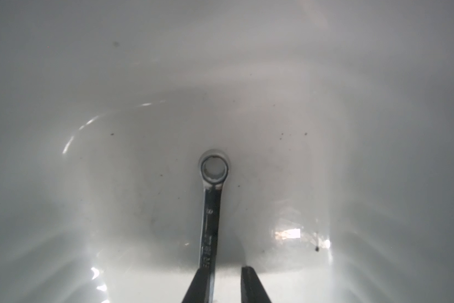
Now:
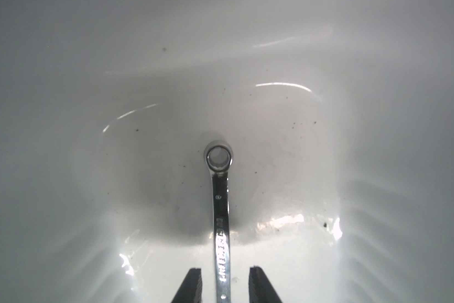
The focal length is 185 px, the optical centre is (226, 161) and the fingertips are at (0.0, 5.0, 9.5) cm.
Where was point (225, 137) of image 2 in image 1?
[216, 146]
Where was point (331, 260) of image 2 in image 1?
[323, 289]
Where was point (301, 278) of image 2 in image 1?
out of view
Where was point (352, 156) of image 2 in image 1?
[346, 173]
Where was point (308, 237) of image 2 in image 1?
[298, 261]
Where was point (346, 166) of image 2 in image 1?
[336, 184]
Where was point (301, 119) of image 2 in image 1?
[289, 130]
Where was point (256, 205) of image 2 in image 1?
[240, 222]
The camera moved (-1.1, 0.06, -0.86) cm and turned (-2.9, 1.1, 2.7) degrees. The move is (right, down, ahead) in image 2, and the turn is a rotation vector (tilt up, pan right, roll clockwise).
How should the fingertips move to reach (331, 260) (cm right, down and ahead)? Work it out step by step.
In image 1: (323, 289)
Lens distortion: small
Without the rotation = (323, 289) rotated by (2.9, -1.1, -2.7) degrees = (321, 270)
Parallax in x = 321 - 331 = -10 px
Pixels from centre = 321 - 226 = 95 px
Depth = (focal length * move right - pixels from centre * move ahead) / parallax = (185 * (-1.1) - 95 * (-0.86)) / (-10) = (-203.5 - (-81.7)) / (-10) = -121.8 / (-10) = 12.2 cm
Right of the camera ≈ 7.0 cm
Down from the camera ≈ 6.1 cm
From the fingertips = (right, down, depth) - fingertips = (7.0, 6.1, 12.2) - (0.0, 5.0, 9.5) = (7.0, 1.1, 2.7) cm
Between the fingers? no
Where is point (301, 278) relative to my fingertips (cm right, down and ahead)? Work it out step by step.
In image 1: out of view, so can't triangulate
Depth ≈ 12.1 cm
Right of the camera ≈ 4.9 cm
Down from the camera ≈ 7.1 cm
From the fingertips = (right, down, depth) - fingertips = (4.9, 7.1, 12.1) - (0.0, 5.0, 9.5) = (4.9, 2.1, 2.6) cm
Between the fingers? no
